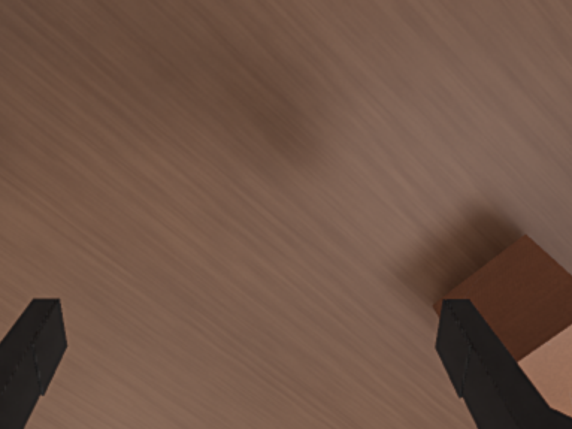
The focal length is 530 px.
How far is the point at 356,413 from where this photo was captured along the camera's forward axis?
20.9 cm

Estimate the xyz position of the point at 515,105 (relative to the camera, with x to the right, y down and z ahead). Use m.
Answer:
(0.069, -0.033, 0.161)

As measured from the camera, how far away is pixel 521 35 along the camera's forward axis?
153 millimetres

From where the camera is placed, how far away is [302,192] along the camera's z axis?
0.168 metres

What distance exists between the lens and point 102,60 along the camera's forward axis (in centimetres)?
14.5

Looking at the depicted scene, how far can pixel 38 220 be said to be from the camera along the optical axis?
164mm

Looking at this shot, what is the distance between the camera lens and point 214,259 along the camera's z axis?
0.575 ft

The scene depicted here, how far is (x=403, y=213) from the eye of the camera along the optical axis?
17.4cm

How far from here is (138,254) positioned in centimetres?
17.2

